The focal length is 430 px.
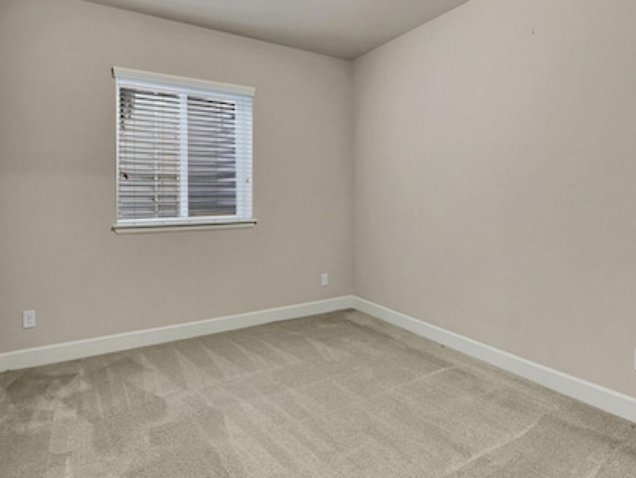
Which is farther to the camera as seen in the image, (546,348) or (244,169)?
(244,169)

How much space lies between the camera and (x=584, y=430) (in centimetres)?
216

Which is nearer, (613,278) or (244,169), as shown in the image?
(613,278)

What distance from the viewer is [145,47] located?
3.37 metres

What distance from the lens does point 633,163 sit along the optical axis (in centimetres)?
208

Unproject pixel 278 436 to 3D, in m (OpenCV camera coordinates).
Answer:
(-0.18, 0.97, 2.28)

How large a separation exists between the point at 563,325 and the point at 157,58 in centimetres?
349

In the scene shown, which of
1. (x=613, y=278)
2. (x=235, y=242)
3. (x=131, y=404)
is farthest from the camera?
(x=235, y=242)

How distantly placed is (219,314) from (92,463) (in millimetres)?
1808

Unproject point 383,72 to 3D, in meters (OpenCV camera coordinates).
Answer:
(0.63, -1.58, 3.89)

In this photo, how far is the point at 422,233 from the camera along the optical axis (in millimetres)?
3580

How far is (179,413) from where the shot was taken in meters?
2.55

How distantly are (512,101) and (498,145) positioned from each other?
0.30m

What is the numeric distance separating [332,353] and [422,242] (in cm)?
115

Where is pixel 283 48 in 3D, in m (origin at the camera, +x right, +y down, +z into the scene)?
(-0.32, -1.81, 3.96)

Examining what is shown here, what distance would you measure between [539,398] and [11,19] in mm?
4160

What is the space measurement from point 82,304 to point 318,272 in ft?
6.52

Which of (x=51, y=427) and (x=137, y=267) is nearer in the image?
(x=51, y=427)

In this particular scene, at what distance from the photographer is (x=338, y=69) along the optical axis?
4274 millimetres

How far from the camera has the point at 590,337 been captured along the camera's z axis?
2.38 m

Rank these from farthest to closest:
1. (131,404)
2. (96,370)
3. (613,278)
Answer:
(96,370), (131,404), (613,278)

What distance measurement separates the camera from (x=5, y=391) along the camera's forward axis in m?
2.90

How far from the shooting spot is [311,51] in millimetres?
4097
